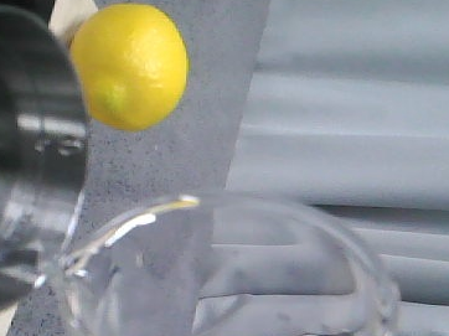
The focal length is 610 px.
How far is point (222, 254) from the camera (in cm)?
10.1
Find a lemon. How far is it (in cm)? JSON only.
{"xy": [128, 52], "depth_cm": 30.7}
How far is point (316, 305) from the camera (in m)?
0.108
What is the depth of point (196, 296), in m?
0.101
